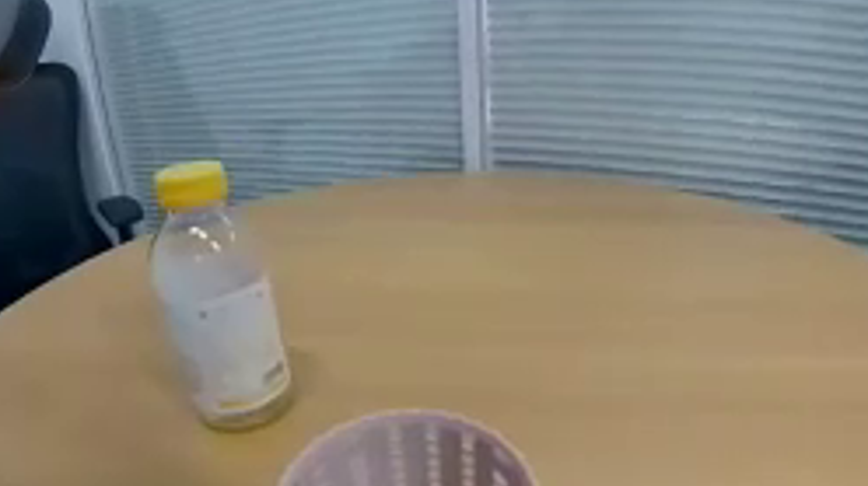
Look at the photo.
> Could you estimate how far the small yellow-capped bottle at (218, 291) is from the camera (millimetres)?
299 millimetres.
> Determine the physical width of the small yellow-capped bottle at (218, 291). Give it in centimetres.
Close to 6.6 centimetres.
